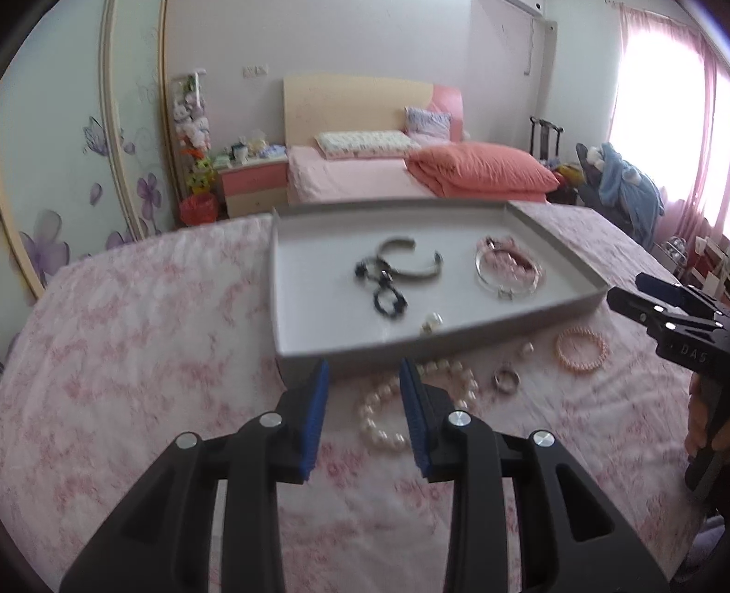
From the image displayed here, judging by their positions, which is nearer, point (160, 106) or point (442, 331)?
point (442, 331)

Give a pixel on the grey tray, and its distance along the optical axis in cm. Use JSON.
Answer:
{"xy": [551, 236], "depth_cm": 30.2}

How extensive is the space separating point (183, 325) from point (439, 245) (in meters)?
0.27

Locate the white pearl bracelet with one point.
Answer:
(370, 411)

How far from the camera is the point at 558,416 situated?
0.15 meters

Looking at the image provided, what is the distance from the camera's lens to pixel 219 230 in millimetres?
328

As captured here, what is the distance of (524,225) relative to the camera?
345 mm

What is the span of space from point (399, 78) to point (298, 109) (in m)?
0.86

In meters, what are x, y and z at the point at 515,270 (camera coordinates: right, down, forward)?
(0.156, -0.027, 0.264)

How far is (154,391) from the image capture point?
0.15 m

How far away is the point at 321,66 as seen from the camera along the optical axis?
1.56 metres

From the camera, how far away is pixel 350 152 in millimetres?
1609

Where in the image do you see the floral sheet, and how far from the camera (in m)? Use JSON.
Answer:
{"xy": [135, 342], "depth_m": 0.183}

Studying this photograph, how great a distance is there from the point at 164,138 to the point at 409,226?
207.9 cm

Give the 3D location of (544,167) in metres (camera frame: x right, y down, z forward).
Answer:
(0.956, -0.688, 1.186)

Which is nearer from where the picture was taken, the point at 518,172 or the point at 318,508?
the point at 318,508

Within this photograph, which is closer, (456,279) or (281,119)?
(456,279)

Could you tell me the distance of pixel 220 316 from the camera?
215 millimetres

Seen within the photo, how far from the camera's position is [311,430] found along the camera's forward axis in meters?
0.08

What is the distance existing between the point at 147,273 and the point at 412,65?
2.43 meters
